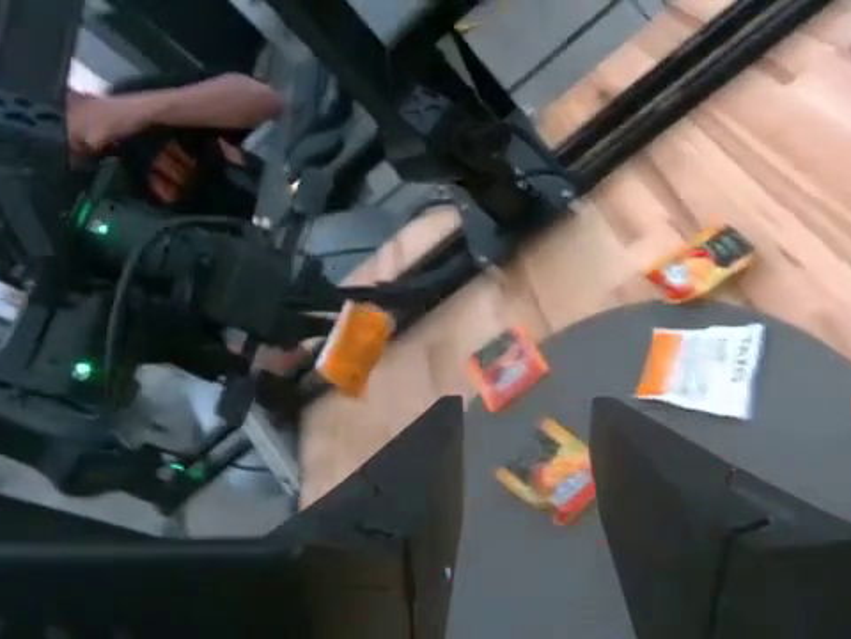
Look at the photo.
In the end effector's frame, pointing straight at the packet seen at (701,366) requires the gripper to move down.
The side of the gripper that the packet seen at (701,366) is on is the right.
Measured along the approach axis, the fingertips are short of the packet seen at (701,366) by 10 inches.
